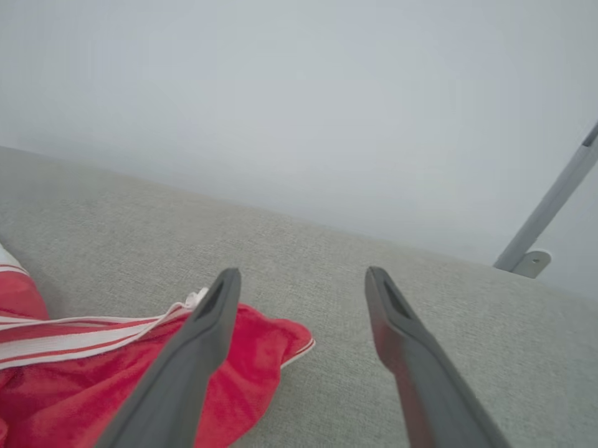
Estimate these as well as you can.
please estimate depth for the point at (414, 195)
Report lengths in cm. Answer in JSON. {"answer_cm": 47.6}
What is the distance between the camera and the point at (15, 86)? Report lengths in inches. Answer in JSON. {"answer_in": 20.1}
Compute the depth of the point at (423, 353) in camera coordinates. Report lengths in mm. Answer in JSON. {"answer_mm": 72}
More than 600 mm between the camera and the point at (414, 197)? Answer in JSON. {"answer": false}
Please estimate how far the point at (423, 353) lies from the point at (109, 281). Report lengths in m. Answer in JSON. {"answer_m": 0.286}
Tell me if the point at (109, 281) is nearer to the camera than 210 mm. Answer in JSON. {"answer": false}
